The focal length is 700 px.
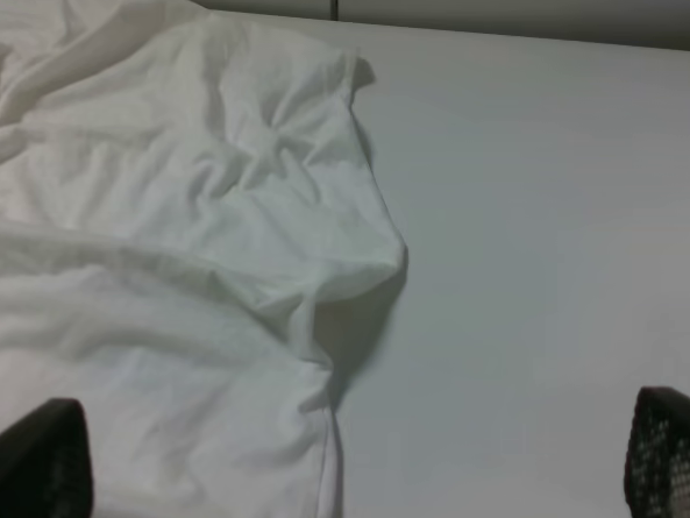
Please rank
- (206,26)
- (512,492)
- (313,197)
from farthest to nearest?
(206,26)
(313,197)
(512,492)

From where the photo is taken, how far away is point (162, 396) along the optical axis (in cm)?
38.7

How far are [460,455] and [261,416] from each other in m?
0.11

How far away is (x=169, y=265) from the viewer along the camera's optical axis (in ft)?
1.41

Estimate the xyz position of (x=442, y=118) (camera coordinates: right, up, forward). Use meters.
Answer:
(0.076, 0.110, 0.551)

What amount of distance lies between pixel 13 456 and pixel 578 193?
1.490 feet

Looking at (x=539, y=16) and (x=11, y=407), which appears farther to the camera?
(x=539, y=16)

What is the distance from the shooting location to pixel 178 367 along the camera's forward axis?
39.8cm

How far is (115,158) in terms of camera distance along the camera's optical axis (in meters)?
0.52

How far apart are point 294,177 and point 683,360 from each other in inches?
10.85

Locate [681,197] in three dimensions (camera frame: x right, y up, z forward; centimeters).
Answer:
(23.0, 4.2, 48.9)

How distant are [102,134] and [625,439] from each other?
16.18 inches

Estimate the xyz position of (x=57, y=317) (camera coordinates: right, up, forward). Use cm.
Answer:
(-17.1, -3.5, 41.6)

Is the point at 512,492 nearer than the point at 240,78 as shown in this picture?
Yes

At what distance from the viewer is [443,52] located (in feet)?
1.99

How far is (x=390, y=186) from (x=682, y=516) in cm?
40.6

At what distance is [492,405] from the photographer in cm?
38.2

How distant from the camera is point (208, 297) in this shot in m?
0.42

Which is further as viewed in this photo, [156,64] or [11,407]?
[156,64]

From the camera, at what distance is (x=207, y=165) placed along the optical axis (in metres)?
0.51

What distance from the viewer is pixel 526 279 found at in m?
0.44

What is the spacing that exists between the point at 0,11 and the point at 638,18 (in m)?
0.56

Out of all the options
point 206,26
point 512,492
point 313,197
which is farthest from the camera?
point 206,26
